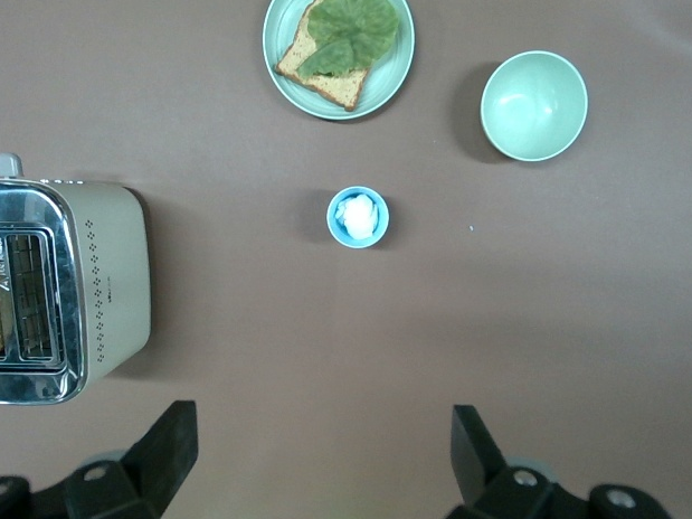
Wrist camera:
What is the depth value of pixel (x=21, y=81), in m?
The depth is 0.600 m.

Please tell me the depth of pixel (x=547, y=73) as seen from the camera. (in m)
It's roughly 0.555 m from the lens.

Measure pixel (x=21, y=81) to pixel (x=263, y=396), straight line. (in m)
0.559 m or so.

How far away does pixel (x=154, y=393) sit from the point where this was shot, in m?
Around 0.665 m.

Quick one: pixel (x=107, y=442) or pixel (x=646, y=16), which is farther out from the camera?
That's pixel (x=107, y=442).

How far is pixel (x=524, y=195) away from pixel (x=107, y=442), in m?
They're about 0.737 m apart.

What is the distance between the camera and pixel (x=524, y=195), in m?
Maybe 0.607 m.

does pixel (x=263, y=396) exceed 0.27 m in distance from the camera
yep

